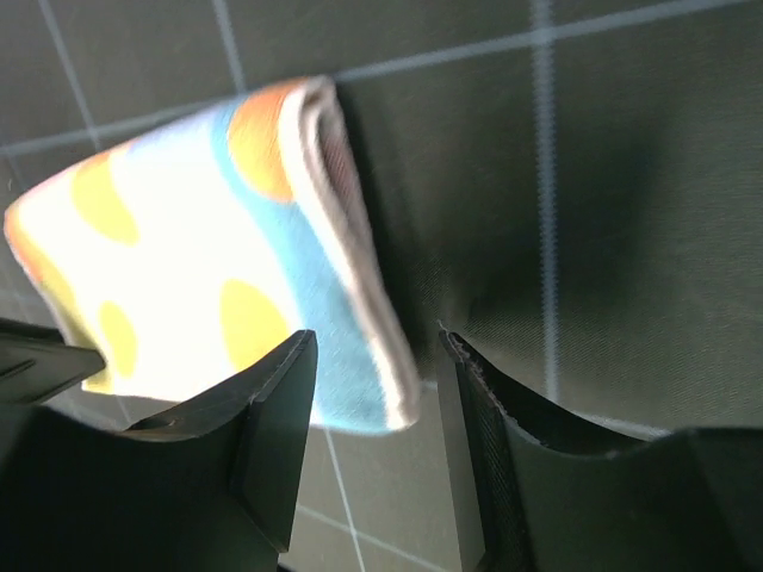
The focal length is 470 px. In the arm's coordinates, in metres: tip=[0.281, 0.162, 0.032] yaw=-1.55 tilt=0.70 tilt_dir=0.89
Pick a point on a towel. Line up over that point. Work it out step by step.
Towel: at (210, 237)
Going straight down, the gripper lands at: (378, 338)
Error right in the picture ≈ -0.075 m
Error up in the picture ≈ 0.020 m
Picture right, in the arm's axes = (cos(yaw), sin(yaw)) = (cos(-1.55), sin(-1.55)) = (0.021, -1.000)
Picture up, in the arm's axes = (-sin(yaw), cos(yaw)) = (1.000, 0.021)
Move = error right × picture right + error up × picture up = -0.075 × (0.021, -1.000) + 0.020 × (1.000, 0.021) = (0.018, 0.075) m
Goal = tip + move = (0.281, 0.162) + (0.018, 0.075) = (0.299, 0.237) m
Length of the move = √(0.018² + 0.075²) = 0.077 m
Already lined up (within 0.02 m)? 0.077 ≥ 0.02, so no
